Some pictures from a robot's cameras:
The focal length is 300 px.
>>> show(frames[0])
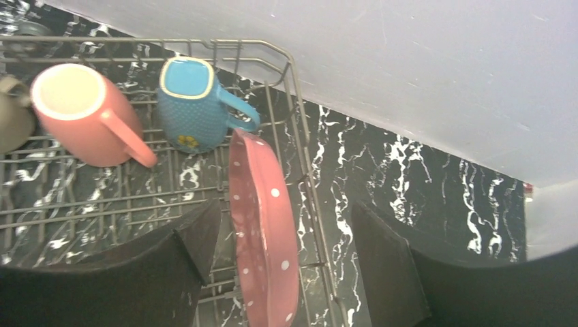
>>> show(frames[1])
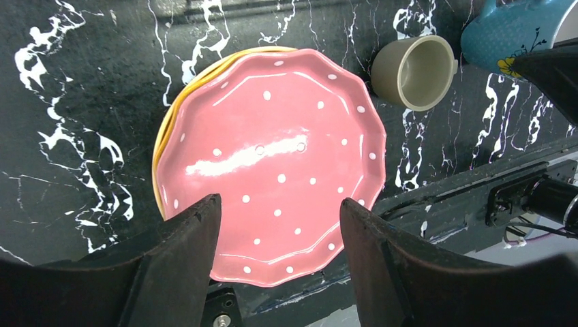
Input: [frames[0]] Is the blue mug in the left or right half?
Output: left
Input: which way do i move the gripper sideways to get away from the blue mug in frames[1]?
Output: left
